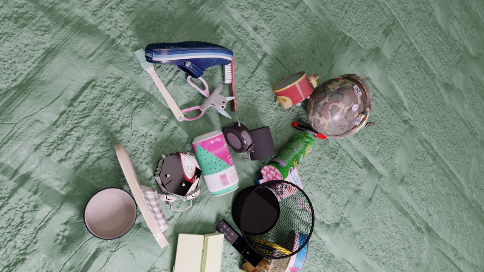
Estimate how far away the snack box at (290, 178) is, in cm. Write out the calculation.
Opposite edges: (254, 181), (302, 188)
Physical span across the view ≈ 15.1 cm
Span in pixels = √((302 - 254)² + (188 - 181)²) = 49 px
Focal length ≈ 350 px
Distance from the camera = focal length · physical span / span in pixels = 350 · 15.1 / 49 = 107.9 cm
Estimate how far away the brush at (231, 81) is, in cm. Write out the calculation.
Opposite edges: (232, 56), (235, 111)
Physical span across the view ≈ 16.5 cm
Span in pixels = √((235 - 232)² + (111 - 56)²) = 55 px
Distance from the camera = focal length · physical span / span in pixels = 350 · 16.5 / 55 = 105.0 cm
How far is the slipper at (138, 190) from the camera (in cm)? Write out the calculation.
Opposite edges: (119, 143), (164, 246)
Physical span across the view ≈ 27.0 cm
Span in pixels = √((164 - 119)² + (246 - 143)²) = 112 px
Distance from the camera = focal length · physical span / span in pixels = 350 · 27.0 / 112 = 84.4 cm
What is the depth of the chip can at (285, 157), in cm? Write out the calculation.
Opposite edges: (309, 133), (259, 184)
Physical span across the view ≈ 22.0 cm
Span in pixels = √((309 - 259)² + (184 - 133)²) = 71 px
Distance from the camera = focal length · physical span / span in pixels = 350 · 22.0 / 71 = 108.5 cm
